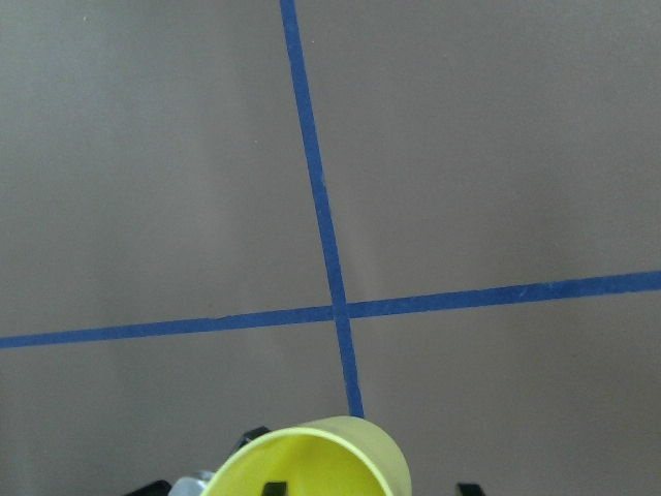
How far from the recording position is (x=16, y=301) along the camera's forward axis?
0.40 meters

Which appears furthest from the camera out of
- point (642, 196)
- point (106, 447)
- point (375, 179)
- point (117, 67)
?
point (106, 447)

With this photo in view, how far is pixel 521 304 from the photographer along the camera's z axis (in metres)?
0.26

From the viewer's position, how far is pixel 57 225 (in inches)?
14.94

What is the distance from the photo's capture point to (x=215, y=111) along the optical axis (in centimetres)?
32.1

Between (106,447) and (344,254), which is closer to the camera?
(344,254)

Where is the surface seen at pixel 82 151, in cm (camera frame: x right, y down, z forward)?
(-19.1, -7.3, 36.6)

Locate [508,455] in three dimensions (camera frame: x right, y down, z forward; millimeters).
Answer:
(100, 117, 267)

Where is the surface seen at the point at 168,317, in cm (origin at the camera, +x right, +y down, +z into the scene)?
(-11.7, 5.2, 34.5)

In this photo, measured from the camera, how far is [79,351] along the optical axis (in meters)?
0.38

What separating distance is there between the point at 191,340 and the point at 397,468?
0.20m

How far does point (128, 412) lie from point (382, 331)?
8.43 inches

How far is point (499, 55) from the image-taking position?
256 mm

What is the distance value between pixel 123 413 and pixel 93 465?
0.190 ft

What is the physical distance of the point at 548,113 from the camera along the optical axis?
25.0 centimetres

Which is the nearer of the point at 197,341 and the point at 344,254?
the point at 344,254

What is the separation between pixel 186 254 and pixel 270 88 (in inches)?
5.04

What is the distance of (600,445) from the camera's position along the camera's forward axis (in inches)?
9.86

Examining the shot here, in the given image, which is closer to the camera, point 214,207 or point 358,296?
point 358,296

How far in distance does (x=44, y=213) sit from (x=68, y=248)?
0.04 m

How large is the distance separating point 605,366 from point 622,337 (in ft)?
0.06

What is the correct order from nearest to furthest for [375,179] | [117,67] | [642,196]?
[642,196], [375,179], [117,67]

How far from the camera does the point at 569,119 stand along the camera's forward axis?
0.808 feet
